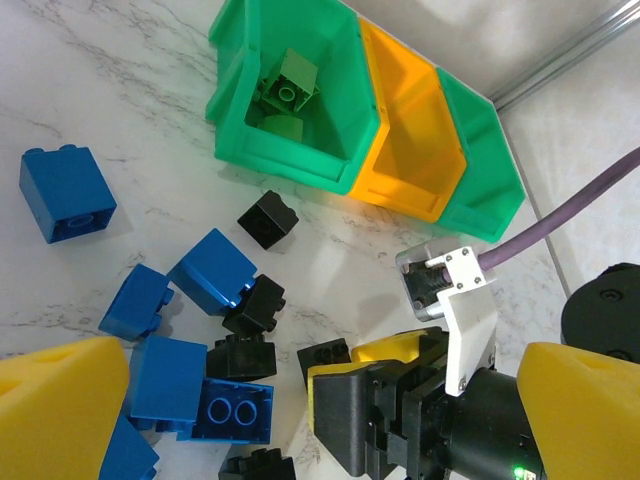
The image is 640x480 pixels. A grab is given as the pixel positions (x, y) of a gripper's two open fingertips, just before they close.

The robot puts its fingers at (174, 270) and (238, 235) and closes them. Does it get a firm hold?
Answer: No

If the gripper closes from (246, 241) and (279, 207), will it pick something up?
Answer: Yes

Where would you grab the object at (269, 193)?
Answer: [[228, 192], [296, 253]]

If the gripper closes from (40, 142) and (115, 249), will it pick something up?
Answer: Yes

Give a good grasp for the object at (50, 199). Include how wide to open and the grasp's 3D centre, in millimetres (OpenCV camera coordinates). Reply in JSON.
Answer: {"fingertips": [[5, 210], [113, 189]], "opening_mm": 55, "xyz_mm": [-144, -22, 219]}

